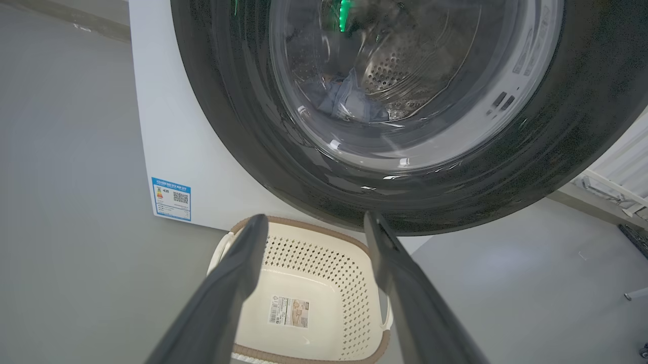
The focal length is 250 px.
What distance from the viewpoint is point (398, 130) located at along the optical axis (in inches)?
15.65

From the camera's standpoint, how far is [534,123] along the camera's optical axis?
292 mm

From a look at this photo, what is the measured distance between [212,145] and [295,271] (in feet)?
1.020

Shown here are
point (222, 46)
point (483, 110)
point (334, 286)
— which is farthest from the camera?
point (334, 286)

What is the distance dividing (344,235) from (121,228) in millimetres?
427

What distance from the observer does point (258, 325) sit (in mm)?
438

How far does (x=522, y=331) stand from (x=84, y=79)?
1.346 m

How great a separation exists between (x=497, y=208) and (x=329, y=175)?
0.753ft

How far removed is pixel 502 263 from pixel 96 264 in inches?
42.10

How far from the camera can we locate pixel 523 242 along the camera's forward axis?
3.086 ft

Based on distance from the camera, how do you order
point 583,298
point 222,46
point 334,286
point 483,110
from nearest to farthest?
point 222,46 → point 483,110 → point 334,286 → point 583,298

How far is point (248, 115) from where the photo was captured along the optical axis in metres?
0.304

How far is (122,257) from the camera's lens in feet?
1.415

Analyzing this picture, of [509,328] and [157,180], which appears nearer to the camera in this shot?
[157,180]

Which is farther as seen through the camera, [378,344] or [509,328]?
[509,328]

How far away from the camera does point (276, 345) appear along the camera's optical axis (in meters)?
0.424

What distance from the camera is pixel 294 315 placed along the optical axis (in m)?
0.470

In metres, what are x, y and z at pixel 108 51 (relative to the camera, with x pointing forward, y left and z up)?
(0.731, 0.659, 0.386)

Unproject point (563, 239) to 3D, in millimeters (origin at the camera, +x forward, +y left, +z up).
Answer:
(1069, -1084, -283)

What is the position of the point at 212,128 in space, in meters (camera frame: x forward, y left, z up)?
(0.349, 0.155, 0.068)

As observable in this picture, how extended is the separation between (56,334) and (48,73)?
64.4cm

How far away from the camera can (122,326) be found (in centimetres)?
36.6
